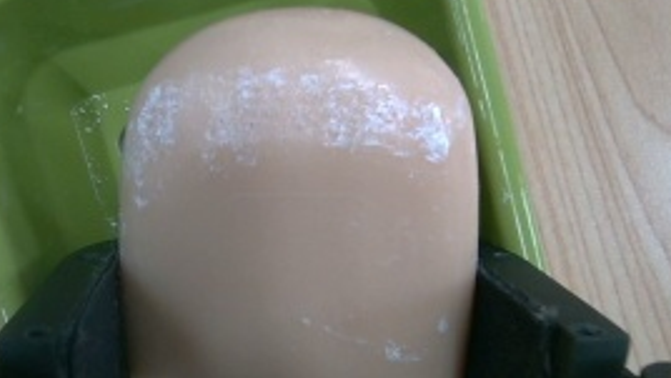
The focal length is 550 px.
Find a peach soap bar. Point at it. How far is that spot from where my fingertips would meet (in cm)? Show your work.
Where the fingertips would meet: pixel (300, 294), depth ≈ 11.2 cm
Peach soap bar: pixel (299, 183), depth ≈ 7.1 cm
Forward = object depth - fingertip depth = 7.1 - 11.2 = -4.1 cm
Right of the fingertips ≈ -0.3 cm
Down from the fingertips ≈ -1.7 cm
Total distance = √(forward² + right² + down²) = √((-4.1)² + (-0.3)² + (-1.7)²) = 4.4 cm
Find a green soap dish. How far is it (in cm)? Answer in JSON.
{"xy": [53, 31], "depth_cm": 9.8}
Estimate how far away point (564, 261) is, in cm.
13.1
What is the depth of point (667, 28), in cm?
13.0
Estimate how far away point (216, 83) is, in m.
0.071
